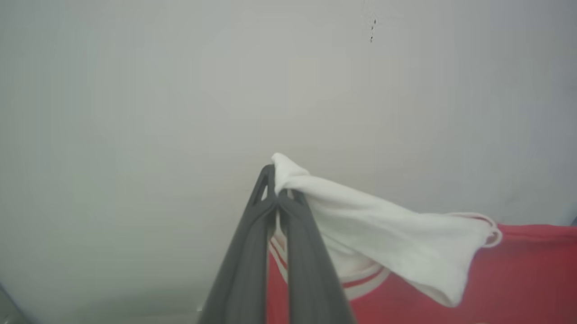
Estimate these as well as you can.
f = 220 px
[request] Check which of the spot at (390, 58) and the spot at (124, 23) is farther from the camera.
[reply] spot at (390, 58)
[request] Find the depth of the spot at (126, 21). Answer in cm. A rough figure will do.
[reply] 33
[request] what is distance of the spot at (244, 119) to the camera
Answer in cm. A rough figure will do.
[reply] 41
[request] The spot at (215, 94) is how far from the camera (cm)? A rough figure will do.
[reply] 39
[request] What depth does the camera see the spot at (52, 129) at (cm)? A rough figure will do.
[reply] 37
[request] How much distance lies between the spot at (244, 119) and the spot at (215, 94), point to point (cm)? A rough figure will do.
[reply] 7
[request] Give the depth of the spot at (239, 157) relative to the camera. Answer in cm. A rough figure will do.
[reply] 44
